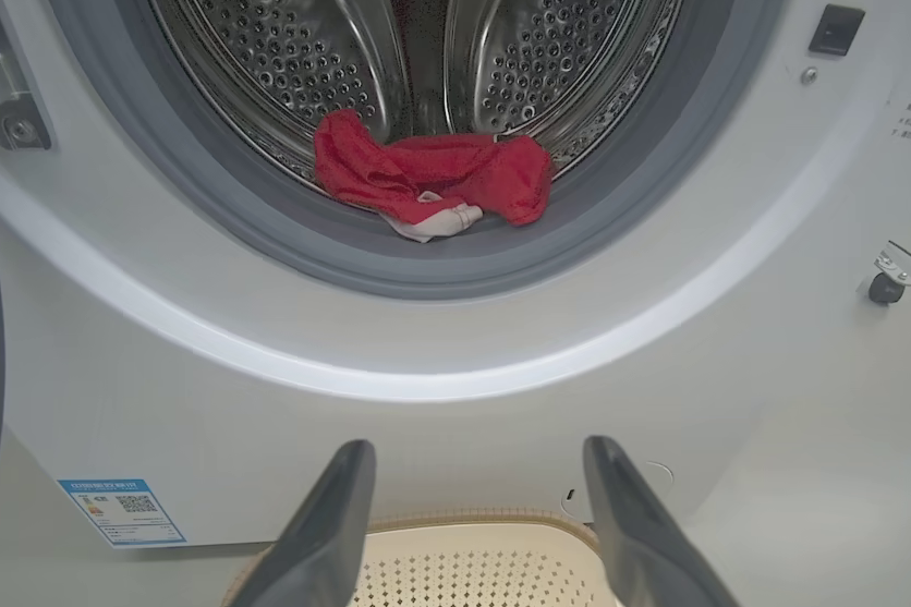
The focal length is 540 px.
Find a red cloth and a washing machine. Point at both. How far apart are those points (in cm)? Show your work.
Red cloth: at (484, 172), depth ≈ 34.6 cm
Washing machine: at (76, 265), depth ≈ 26.8 cm
Difference across the image ≈ 22.2 cm
Depth difference = 34.6 - 26.8 = 7.8 cm
Total distance = √(difference across the image² + depth difference²) = √(22.2² + 7.8²) = 23.5 cm
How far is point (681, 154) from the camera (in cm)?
27.4
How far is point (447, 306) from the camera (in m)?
0.333
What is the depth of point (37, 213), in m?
0.254
